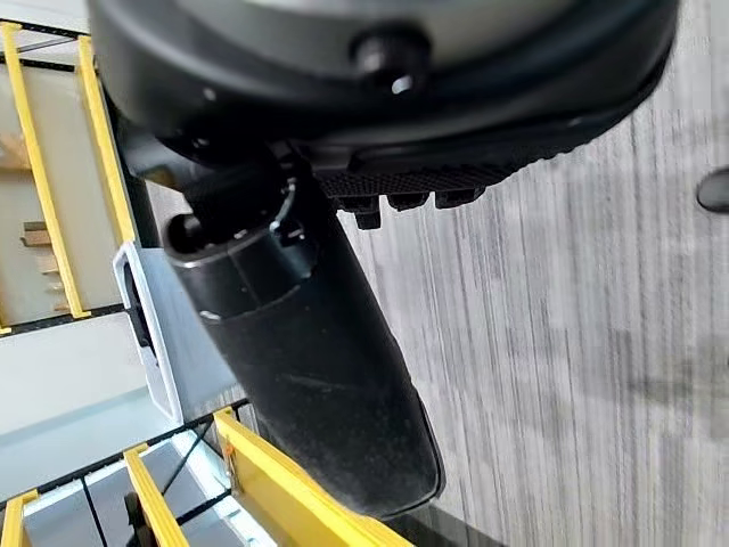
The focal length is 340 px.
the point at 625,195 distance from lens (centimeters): 52
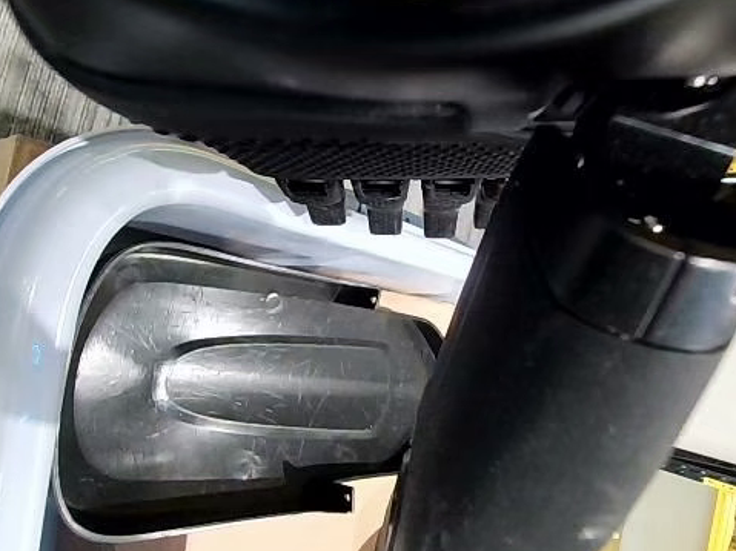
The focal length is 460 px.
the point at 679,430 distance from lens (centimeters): 6
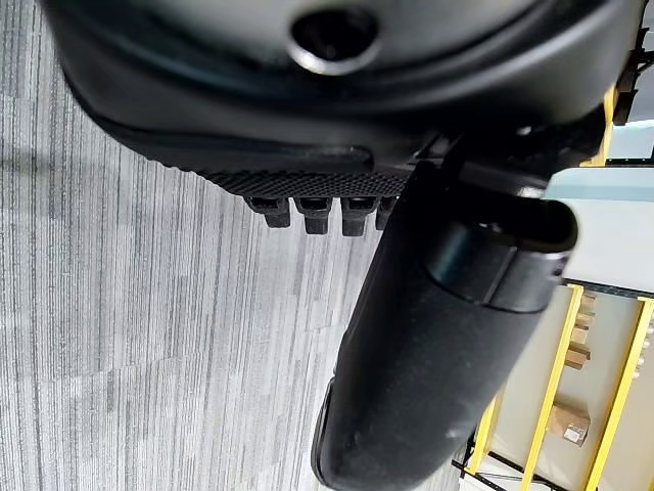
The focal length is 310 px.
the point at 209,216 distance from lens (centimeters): 69
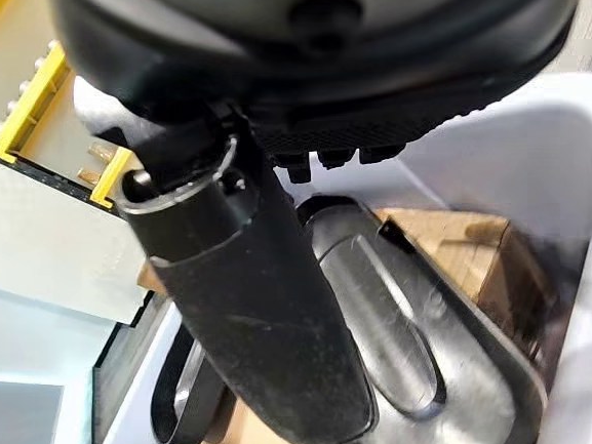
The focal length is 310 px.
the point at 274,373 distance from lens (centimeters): 7
